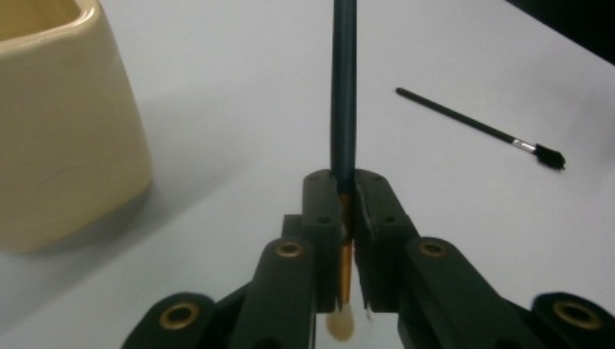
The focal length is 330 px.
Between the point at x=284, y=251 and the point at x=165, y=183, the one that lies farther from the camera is the point at x=165, y=183.
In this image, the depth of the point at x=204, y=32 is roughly 29.0 centimetres.
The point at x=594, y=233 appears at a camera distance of 25.2 centimetres.
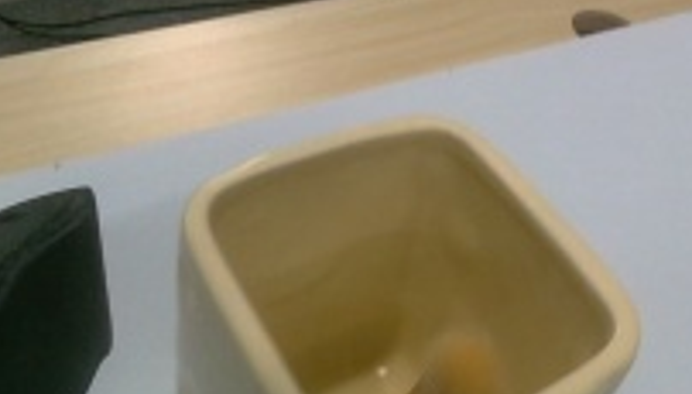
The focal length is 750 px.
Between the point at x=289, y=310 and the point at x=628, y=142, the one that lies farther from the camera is the point at x=628, y=142.
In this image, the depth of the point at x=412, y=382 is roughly 25.2 centimetres.
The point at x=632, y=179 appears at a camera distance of 35.6 centimetres.
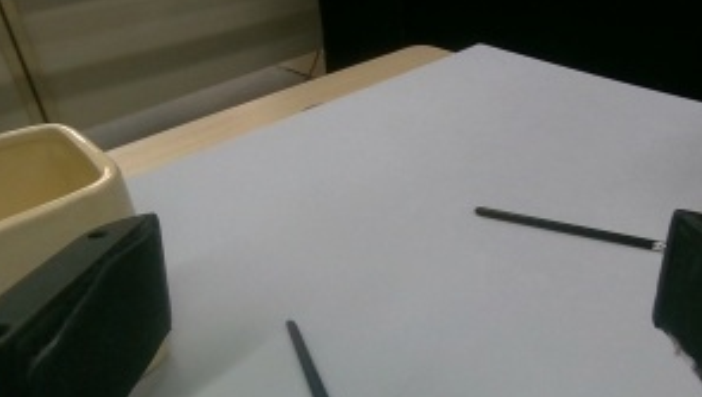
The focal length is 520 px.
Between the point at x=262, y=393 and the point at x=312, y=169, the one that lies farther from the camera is the point at x=312, y=169.
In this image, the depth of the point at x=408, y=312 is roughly 28.8 centimetres.
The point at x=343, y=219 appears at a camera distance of 36.1 centimetres.
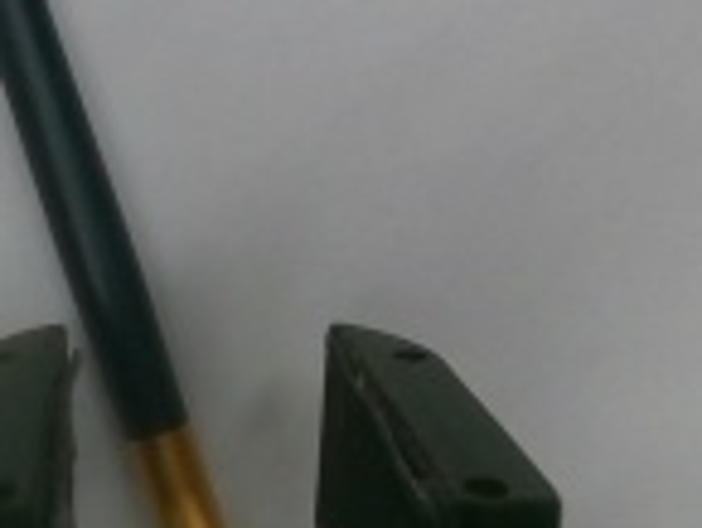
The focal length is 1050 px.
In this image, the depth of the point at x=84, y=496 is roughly 11.5 centimetres.
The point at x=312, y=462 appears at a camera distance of 12.4 centimetres.
